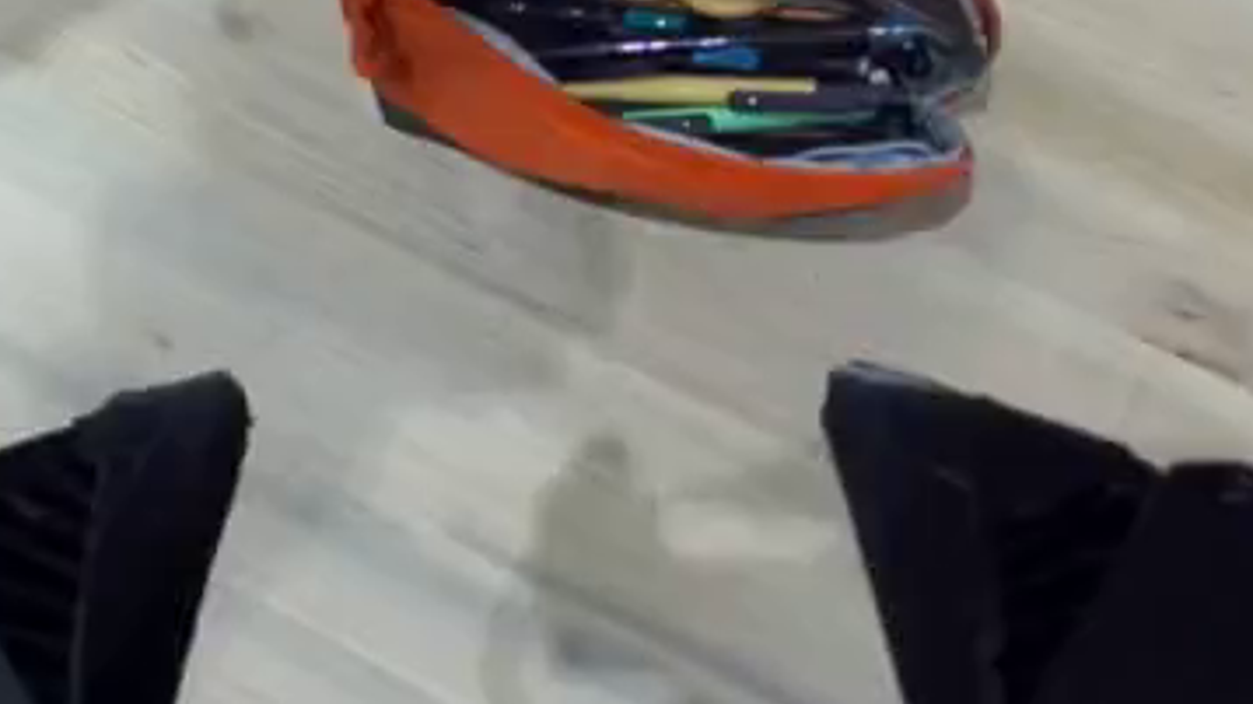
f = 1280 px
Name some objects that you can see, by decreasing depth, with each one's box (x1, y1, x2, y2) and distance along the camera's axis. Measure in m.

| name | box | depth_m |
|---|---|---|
| pen | [620, 105, 872, 137] | 0.457 |
| pen | [564, 74, 816, 105] | 0.457 |

